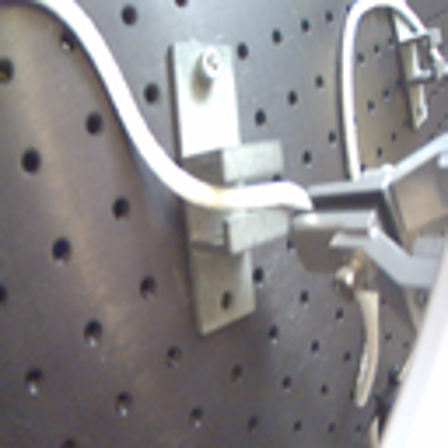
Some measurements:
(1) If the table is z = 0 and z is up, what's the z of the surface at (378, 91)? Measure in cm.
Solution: 0.0
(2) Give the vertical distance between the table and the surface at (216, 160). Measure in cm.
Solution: 2.4
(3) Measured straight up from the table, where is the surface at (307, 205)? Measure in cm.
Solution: 3.6
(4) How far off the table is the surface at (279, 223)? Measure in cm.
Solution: 2.8
